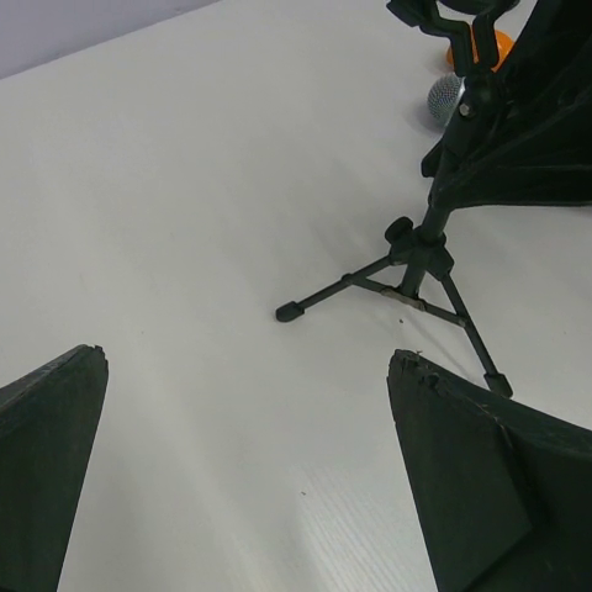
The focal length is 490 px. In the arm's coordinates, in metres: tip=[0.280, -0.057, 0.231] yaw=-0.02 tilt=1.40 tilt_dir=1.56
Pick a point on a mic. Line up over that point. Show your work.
Mic: pixel (445, 93)
Going straight down, the gripper lands at: (262, 478)
Gap right in the picture ≈ 0.179 m
Gap up in the picture ≈ 0.336 m
Picture right, in the arm's axes = (cos(yaw), sin(yaw)) = (cos(-0.02), sin(-0.02)) = (1.000, -0.020)
Picture up, in the arm's axes = (-sin(yaw), cos(yaw)) = (0.020, 1.000)
Move = gap right * picture right + gap up * picture up = 0.179 * (1.000, -0.020) + 0.336 * (0.020, 1.000) = (0.186, 0.332) m
Goal = tip + move = (0.280, -0.057) + (0.186, 0.332) = (0.466, 0.275) m
Distance to move = sqrt(0.186^2 + 0.332^2) = 0.381 m
Already lined up (within 0.02 m)? 0.381 >= 0.02, so no
